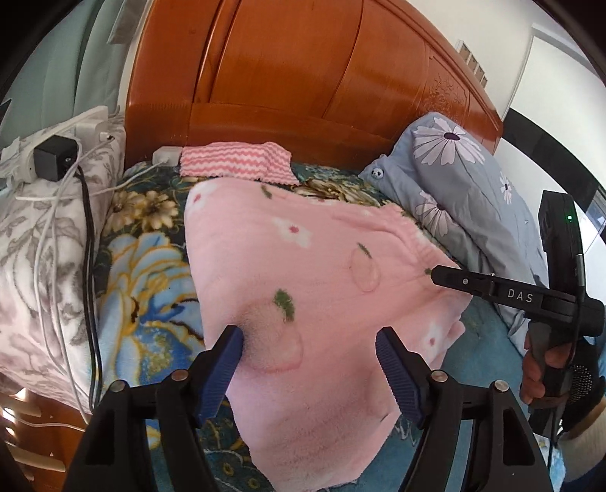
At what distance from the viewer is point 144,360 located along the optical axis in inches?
5.48

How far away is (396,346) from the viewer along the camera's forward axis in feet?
0.304

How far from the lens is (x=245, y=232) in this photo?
15.8 cm

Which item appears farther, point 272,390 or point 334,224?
point 334,224

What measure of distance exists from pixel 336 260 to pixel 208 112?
0.392 metres

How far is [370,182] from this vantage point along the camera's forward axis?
555mm

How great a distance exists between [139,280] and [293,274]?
0.152 m

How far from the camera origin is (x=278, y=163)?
0.451 m

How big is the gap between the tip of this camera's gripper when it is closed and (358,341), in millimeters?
38

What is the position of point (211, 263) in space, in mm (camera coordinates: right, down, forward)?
(-62, -2, 142)

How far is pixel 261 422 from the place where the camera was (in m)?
0.098

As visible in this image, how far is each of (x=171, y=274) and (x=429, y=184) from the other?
561 millimetres

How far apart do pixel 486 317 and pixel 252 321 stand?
0.489 metres

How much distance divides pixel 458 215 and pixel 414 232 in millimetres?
289

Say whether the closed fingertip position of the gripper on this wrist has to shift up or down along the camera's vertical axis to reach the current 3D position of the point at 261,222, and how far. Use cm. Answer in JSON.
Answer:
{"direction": "up", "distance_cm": 6.8}

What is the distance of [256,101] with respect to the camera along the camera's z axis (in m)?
0.371

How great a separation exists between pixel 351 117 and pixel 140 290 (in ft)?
1.849

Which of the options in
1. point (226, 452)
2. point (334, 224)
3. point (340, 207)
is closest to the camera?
point (226, 452)

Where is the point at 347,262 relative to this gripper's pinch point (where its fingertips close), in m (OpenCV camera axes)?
(0.033, -0.038, 0.056)

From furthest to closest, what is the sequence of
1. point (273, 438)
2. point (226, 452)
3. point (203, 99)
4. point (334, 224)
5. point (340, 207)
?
point (203, 99) > point (340, 207) > point (334, 224) > point (226, 452) > point (273, 438)

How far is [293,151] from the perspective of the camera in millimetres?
505

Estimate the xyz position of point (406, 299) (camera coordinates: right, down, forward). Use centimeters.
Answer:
(8.6, 2.9, 18.7)

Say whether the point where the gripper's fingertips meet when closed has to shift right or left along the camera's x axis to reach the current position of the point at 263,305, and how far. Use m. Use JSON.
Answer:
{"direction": "left", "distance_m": 0.024}

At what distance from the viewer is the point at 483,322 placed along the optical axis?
0.369m

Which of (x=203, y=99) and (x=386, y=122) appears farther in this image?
(x=386, y=122)

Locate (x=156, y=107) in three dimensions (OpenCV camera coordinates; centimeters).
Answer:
(-27.1, -28.7, 28.0)
